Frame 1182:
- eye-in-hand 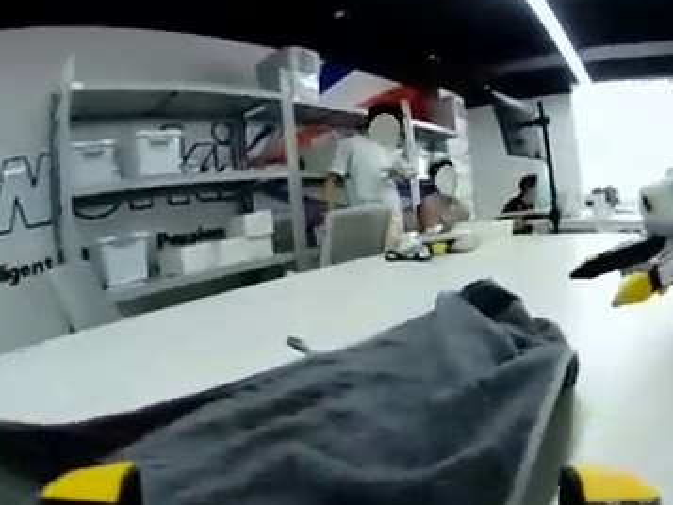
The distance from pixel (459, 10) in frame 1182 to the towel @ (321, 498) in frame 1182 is 416.6 cm.
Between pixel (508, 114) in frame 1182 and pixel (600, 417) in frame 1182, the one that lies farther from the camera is pixel (508, 114) in frame 1182.
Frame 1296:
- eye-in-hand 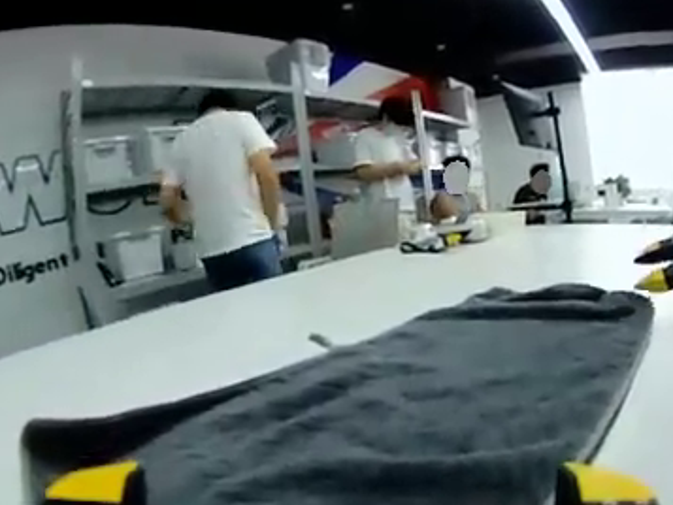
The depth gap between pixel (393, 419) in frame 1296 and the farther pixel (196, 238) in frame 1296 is 131.4 cm.
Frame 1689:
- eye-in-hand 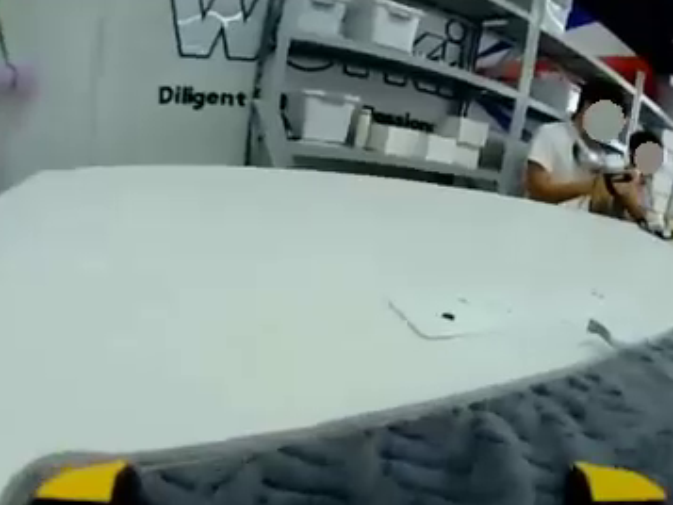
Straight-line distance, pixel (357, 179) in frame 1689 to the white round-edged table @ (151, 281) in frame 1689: 54.8 cm.
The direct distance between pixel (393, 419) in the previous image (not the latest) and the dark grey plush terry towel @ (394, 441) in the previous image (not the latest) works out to 3.4 cm.
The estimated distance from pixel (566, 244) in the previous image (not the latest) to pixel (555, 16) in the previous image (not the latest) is 294.9 cm.
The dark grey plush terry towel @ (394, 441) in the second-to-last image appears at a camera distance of 26.5 cm.
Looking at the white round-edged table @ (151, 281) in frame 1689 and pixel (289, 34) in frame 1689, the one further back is pixel (289, 34) in frame 1689.
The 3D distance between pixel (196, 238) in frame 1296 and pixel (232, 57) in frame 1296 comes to 206.0 cm.
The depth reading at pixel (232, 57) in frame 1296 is 293.0 cm.
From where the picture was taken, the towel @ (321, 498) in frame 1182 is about 20.6 cm away.
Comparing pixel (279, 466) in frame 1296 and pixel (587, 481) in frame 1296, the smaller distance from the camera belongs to pixel (587, 481) in frame 1296.
